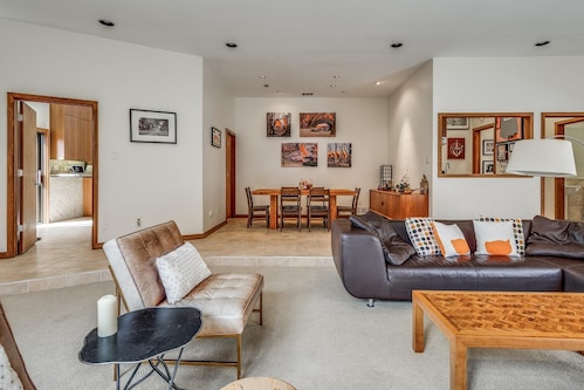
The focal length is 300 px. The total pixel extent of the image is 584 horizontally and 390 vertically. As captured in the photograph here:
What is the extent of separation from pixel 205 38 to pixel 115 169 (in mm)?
2256

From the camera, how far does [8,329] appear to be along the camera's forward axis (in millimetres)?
1124

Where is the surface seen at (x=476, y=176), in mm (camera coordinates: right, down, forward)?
(2927, -311, 4620)

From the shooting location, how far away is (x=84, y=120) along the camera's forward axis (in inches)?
256

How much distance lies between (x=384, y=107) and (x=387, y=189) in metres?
2.24

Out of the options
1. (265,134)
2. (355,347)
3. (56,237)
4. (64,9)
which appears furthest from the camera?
(265,134)

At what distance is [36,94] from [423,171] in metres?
5.73

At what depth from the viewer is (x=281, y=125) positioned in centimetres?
720

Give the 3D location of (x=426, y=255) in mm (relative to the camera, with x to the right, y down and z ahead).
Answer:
(1321, 582, 2920)

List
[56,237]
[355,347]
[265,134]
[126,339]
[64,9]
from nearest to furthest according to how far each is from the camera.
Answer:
[126,339]
[355,347]
[64,9]
[56,237]
[265,134]

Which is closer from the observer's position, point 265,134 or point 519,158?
point 519,158

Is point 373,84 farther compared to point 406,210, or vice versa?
point 373,84

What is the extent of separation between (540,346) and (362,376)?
93 centimetres

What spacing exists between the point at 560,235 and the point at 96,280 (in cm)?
491

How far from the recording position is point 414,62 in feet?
15.7

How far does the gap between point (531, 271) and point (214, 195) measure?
465 cm

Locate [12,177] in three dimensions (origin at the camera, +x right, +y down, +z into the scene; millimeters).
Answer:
(-3458, -235, 3796)

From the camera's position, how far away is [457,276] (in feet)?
8.56

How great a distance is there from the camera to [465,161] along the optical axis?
588 cm

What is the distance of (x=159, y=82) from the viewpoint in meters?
4.50

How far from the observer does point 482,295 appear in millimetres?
2054

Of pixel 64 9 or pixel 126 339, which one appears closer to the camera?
pixel 126 339

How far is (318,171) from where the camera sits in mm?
7324
